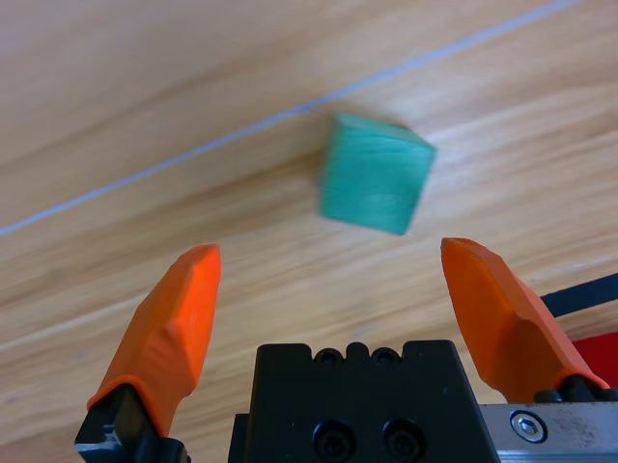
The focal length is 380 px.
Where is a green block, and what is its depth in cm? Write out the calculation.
Position in the image: (375, 174)
Edges: (324, 162), (423, 186)
Apparent span = sqrt((423 - 324)^2 + (186 - 162)^2) = 102 px
Actual span ≈ 4.5 cm
Distance = focal length * actual span / apparent span = 380 * 4.5 / 102 = 16.8 cm
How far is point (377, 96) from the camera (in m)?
0.19
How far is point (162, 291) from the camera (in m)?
0.10
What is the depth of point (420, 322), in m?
0.25
